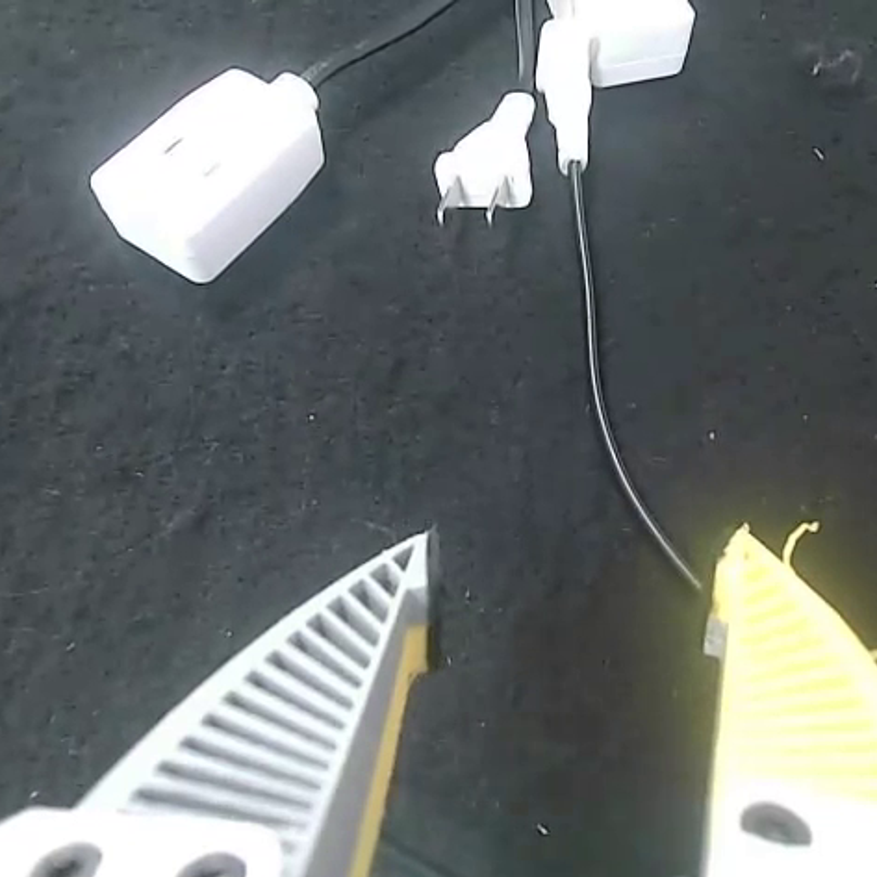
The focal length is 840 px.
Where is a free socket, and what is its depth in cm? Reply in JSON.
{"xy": [212, 169], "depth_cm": 19.5}
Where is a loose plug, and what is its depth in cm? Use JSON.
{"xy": [482, 177], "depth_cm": 21.6}
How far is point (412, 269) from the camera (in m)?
0.213
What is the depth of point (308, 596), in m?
0.172
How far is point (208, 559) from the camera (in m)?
0.174
